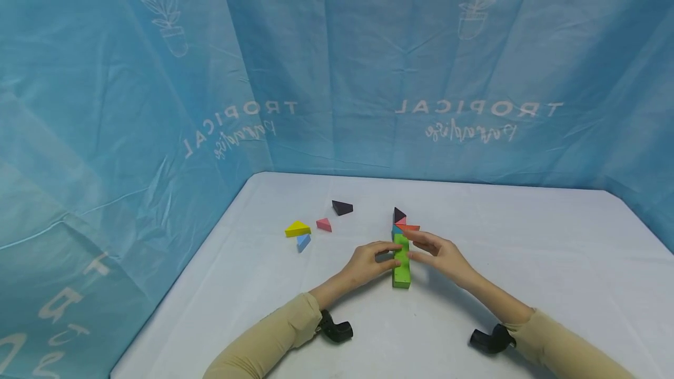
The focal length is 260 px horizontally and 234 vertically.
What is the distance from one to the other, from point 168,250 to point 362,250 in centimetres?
35.6

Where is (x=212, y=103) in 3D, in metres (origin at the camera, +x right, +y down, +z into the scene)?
(-0.295, -0.213, 0.576)

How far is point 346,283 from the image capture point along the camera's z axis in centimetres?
44.7

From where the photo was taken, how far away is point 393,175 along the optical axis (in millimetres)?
778

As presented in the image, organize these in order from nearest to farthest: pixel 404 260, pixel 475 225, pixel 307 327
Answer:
pixel 307 327
pixel 404 260
pixel 475 225

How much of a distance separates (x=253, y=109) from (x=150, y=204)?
0.367m

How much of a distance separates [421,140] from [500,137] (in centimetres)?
19.5

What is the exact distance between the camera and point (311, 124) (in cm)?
68.8

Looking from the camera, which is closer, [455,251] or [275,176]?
[455,251]

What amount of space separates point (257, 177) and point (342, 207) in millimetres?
315

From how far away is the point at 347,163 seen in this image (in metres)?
0.771

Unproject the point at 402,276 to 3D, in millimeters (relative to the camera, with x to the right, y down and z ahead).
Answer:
(111, 185, 481)

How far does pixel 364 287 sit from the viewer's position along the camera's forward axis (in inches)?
19.63

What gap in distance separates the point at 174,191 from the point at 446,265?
510 mm

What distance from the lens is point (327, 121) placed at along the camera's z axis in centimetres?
68.2

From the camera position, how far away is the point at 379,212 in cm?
64.1

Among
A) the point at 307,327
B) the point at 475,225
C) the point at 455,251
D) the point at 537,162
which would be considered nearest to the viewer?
the point at 307,327

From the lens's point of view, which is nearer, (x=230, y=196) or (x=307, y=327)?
(x=307, y=327)

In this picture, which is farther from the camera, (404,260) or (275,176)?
(275,176)

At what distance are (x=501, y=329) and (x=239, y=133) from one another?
0.722 metres

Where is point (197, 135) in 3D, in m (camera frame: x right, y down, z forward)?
(-0.306, -0.124, 0.534)

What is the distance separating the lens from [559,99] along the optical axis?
56.5cm

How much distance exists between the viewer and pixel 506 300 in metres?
0.376
